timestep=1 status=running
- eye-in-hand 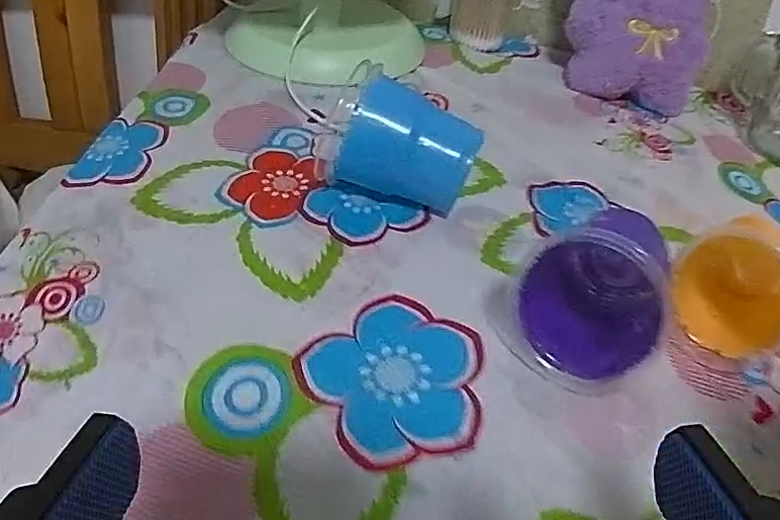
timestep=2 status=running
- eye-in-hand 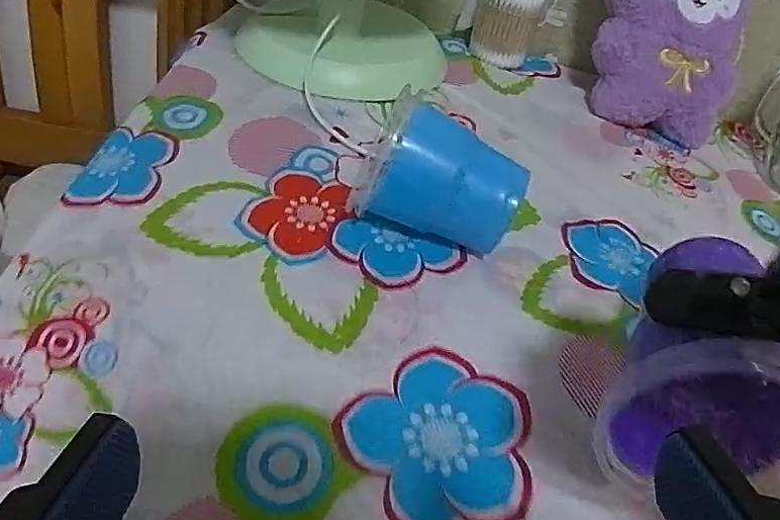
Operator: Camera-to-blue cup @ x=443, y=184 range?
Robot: Approx. 30.8 cm.
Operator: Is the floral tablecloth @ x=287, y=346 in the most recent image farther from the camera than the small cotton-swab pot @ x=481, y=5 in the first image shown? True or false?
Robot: False.
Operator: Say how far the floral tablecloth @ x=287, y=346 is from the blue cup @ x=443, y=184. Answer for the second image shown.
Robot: Approx. 11.0 cm.
